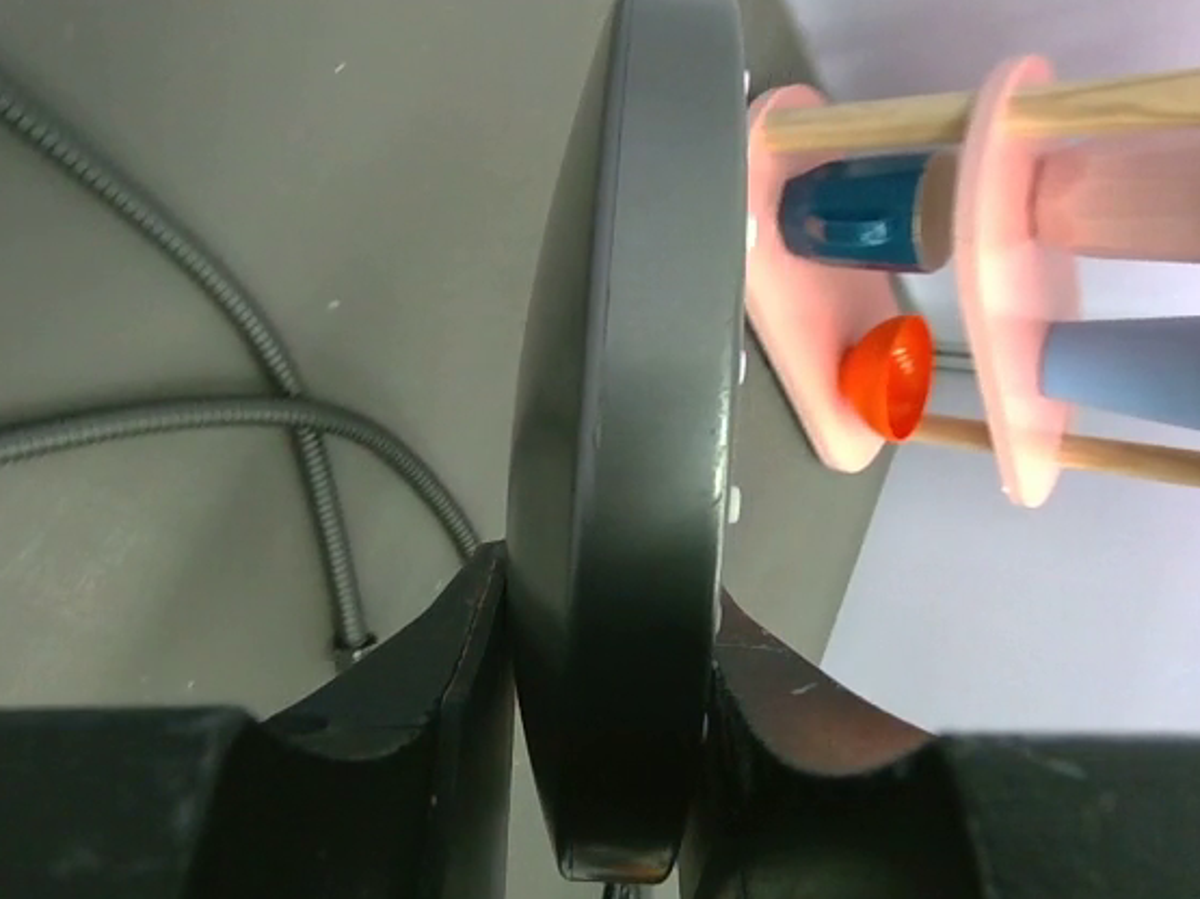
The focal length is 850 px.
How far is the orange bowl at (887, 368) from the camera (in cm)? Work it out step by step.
True size ≈ 10.0 cm
Edge pixels: (886, 320), (886, 437)
Apparent size = 437 − 320 = 117 px
Depth = focal length × true size ÷ apparent size = 850 × 10.0 ÷ 117 = 72.6 cm
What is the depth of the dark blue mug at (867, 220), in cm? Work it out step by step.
True size ≈ 7.5 cm
Edge pixels: (867, 158), (867, 266)
Apparent size = 266 − 158 = 108 px
Depth = focal length × true size ÷ apparent size = 850 × 7.5 ÷ 108 = 59.0 cm
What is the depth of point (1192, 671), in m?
0.770
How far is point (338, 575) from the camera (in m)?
0.411
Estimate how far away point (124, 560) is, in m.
0.345
